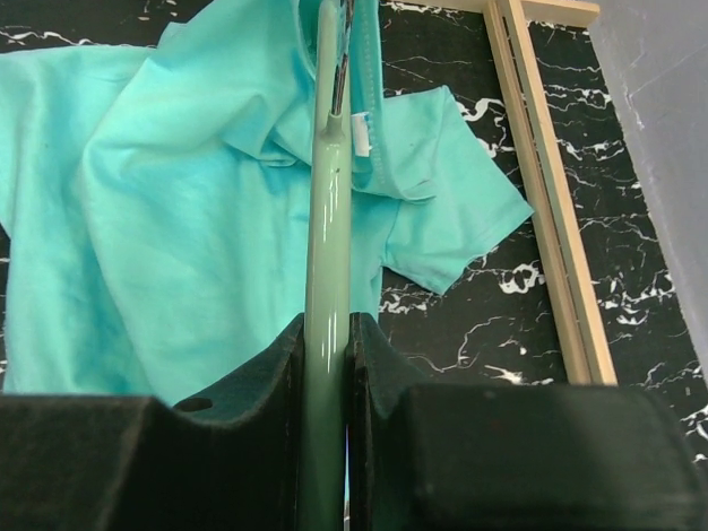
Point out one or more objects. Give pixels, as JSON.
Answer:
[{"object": "pale mint hanger", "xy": [330, 220]}]

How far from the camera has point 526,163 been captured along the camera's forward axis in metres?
0.414

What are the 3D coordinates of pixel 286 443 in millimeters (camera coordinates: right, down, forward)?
(-12, 31, 77)

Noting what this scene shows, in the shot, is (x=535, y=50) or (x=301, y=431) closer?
(x=301, y=431)

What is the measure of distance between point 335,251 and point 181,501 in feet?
0.285

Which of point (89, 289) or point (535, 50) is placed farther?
point (535, 50)

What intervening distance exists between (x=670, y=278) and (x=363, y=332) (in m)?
0.453

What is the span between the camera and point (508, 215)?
39.9 centimetres

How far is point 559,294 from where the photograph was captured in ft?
1.246

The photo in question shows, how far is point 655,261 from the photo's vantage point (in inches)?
17.45

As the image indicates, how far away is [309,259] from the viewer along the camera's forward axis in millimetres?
122

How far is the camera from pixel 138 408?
1.30 inches

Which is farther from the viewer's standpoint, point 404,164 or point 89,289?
point 404,164

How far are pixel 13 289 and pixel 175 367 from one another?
0.107 m

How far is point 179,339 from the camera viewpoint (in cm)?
26.4

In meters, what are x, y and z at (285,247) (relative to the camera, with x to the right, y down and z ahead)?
(-0.051, -0.013, 0.333)

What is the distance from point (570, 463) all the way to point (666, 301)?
49.9 centimetres

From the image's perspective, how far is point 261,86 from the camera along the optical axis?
0.292m
